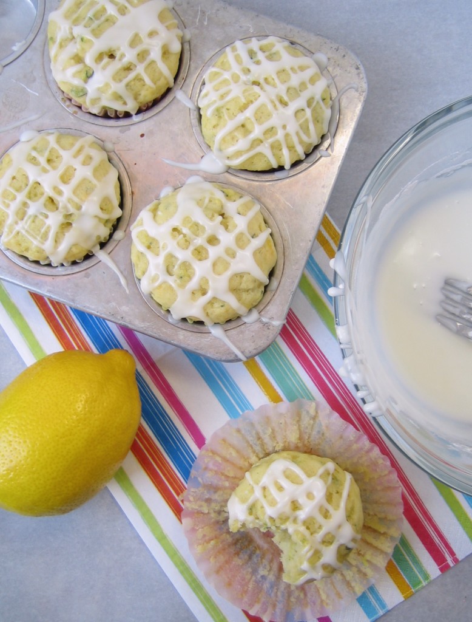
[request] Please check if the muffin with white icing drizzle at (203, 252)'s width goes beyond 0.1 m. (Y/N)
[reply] N
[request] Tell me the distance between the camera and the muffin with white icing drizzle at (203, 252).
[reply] around 0.376 m
